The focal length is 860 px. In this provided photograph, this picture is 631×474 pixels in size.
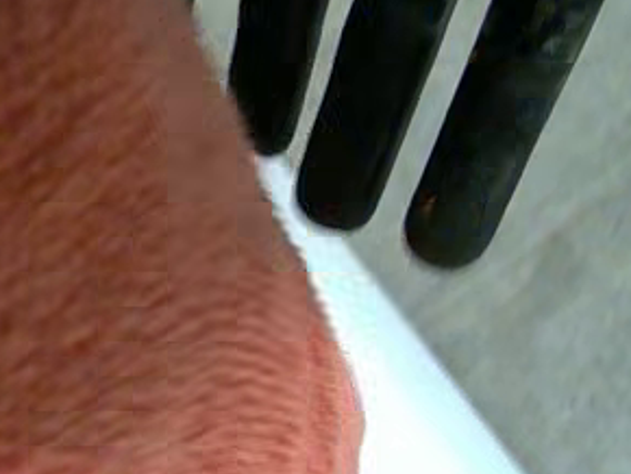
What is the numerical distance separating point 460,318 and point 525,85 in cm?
54.0

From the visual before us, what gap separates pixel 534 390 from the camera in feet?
2.052

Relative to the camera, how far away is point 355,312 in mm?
532

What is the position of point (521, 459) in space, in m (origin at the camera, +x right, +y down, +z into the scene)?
(0.141, 0.156, 0.620)

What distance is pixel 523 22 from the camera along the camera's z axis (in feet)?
0.396

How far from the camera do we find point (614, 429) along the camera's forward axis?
604mm

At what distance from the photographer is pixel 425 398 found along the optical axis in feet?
1.685

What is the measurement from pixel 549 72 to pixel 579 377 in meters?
0.528

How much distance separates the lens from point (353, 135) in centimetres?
13.5

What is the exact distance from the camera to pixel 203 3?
0.774 m

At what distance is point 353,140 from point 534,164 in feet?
1.765

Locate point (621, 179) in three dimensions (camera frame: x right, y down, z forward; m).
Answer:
(0.203, -0.037, 0.629)

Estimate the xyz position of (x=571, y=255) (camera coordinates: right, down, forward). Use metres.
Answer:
(0.173, 0.014, 0.632)

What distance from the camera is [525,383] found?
629 millimetres

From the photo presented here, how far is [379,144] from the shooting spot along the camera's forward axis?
0.444ft
